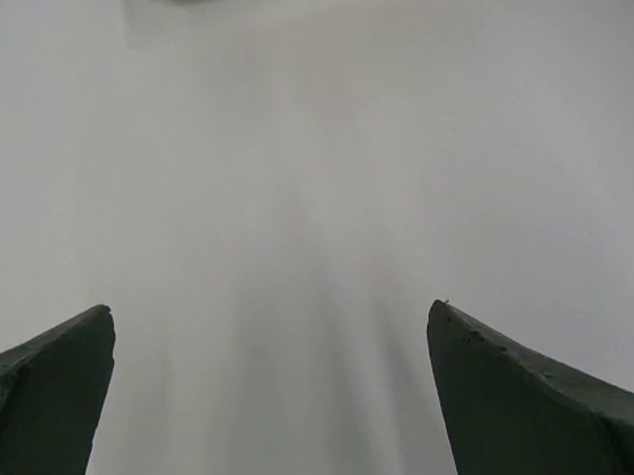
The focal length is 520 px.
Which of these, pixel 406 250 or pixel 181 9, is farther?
pixel 181 9

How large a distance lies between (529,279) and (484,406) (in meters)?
0.12

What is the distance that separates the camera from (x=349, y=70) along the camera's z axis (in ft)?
0.92

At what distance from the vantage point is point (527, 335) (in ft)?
0.69

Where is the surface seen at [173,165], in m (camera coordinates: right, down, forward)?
(-0.076, -0.038, 0.272)

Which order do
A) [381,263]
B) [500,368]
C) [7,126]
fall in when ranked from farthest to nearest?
[7,126], [381,263], [500,368]

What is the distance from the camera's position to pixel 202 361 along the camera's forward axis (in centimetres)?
22.4

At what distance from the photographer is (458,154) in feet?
0.82

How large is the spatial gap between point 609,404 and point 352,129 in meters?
0.20

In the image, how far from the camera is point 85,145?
11.30 inches

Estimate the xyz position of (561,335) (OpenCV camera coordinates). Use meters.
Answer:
(0.096, 0.039, 0.209)

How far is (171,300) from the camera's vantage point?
0.24m

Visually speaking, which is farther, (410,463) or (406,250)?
(406,250)

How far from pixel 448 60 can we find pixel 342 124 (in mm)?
65

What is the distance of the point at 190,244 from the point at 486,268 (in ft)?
0.45

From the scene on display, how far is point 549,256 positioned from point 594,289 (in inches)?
0.83

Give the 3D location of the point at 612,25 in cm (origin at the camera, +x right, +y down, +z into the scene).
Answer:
(14.7, -10.6, 26.9)

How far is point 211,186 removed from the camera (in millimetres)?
262

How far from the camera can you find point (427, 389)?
0.21 m

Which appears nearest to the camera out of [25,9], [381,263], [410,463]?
[410,463]

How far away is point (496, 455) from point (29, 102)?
0.32 meters

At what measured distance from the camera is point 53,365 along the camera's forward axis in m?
0.10

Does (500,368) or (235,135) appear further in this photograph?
(235,135)
